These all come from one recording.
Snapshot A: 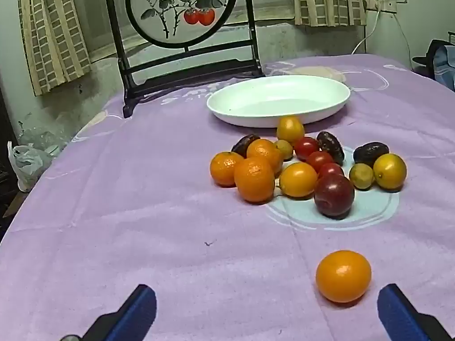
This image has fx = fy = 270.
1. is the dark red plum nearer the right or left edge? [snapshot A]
Right
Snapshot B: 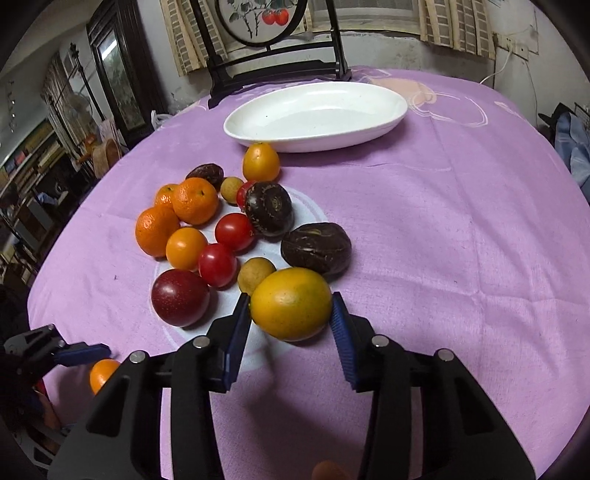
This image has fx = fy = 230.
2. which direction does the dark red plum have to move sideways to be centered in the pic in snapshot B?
Right
